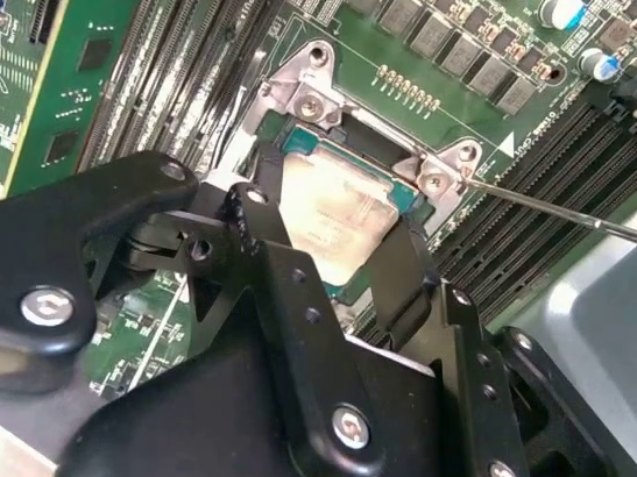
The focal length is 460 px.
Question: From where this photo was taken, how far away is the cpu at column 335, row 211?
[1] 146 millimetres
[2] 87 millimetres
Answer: 1

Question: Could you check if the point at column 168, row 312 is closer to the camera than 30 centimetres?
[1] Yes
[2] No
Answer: 1

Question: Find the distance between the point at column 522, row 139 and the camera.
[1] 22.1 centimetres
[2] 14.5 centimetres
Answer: 2

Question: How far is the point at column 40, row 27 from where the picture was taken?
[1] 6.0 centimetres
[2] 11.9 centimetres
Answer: 2

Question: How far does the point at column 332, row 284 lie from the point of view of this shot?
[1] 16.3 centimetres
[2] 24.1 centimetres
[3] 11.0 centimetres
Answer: 1

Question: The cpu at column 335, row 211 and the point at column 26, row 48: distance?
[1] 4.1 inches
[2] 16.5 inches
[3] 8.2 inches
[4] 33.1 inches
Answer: 1

